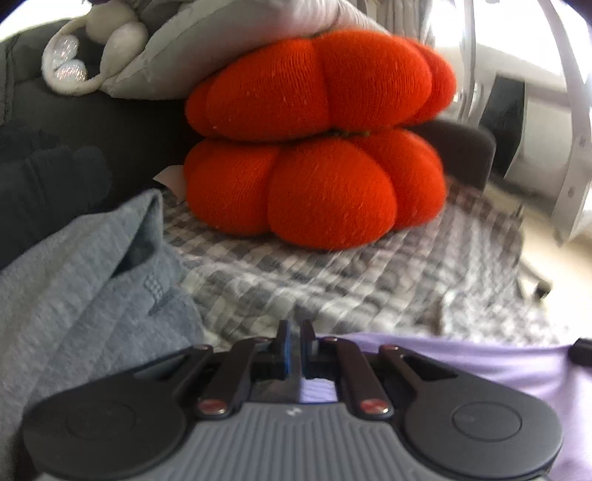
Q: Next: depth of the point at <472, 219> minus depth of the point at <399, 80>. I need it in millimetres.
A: 199 mm
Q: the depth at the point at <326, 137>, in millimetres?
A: 282 mm
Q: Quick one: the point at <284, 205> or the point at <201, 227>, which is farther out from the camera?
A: The point at <201, 227>
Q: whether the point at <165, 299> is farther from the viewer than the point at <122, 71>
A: Nope
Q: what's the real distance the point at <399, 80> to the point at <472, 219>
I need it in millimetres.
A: 302 mm
